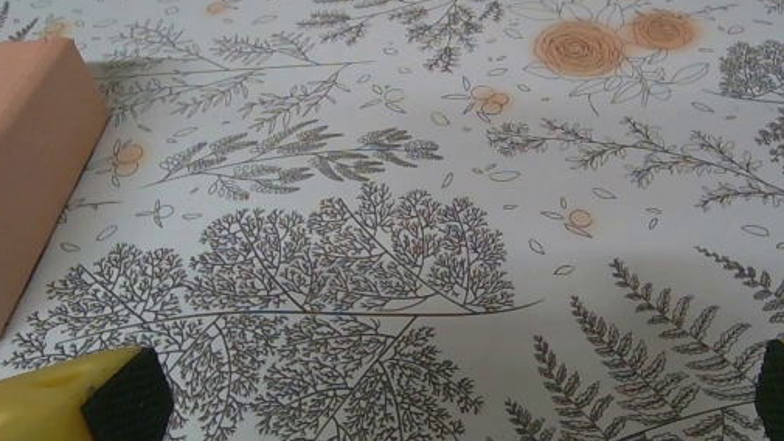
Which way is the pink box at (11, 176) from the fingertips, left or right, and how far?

144 millimetres left.

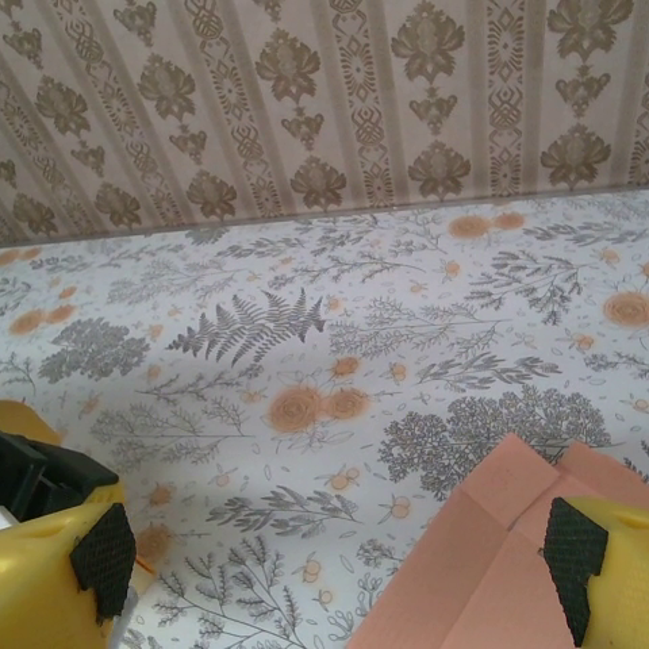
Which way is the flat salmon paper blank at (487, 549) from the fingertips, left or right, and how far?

85 millimetres right.

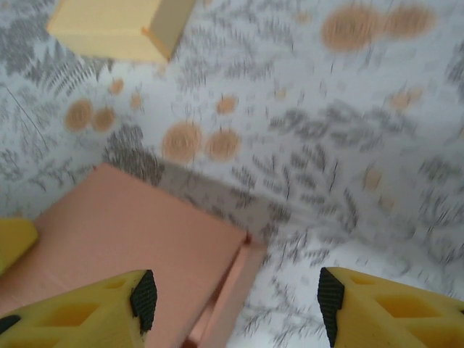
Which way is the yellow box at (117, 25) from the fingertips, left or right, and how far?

112 millimetres left.

